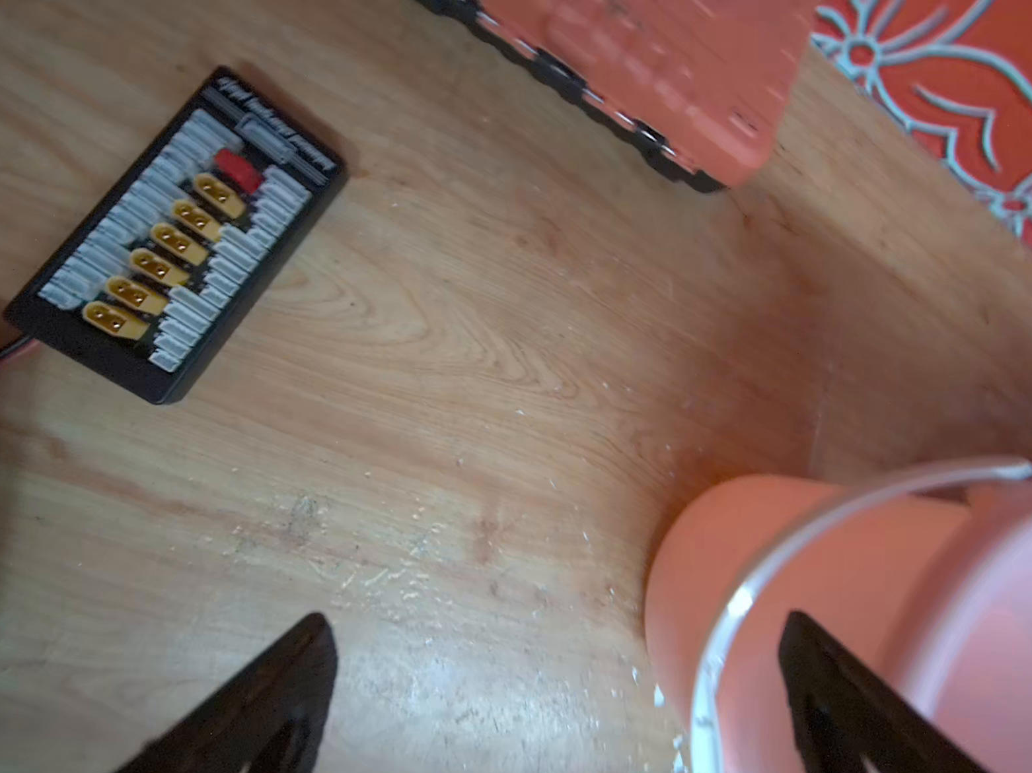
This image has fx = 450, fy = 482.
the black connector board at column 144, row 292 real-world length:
14.5 centimetres.
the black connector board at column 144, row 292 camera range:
20.5 centimetres.
